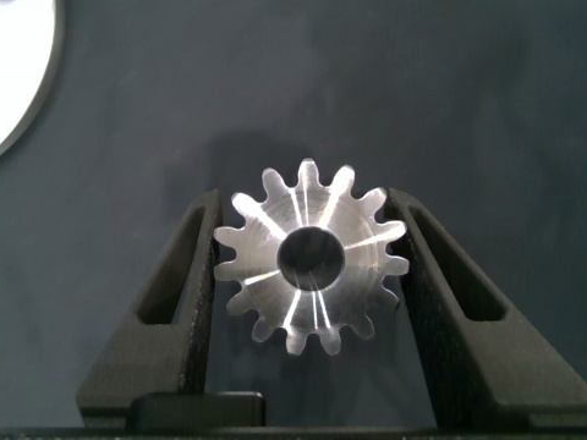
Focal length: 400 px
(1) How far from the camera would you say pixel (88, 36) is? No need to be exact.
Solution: 6 inches.
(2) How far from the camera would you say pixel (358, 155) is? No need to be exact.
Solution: 7 inches.
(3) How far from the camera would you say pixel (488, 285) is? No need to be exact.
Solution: 3 inches.
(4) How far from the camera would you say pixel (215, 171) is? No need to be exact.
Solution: 6 inches.
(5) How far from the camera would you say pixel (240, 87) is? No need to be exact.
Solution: 6 inches.
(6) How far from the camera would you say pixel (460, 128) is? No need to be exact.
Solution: 7 inches.
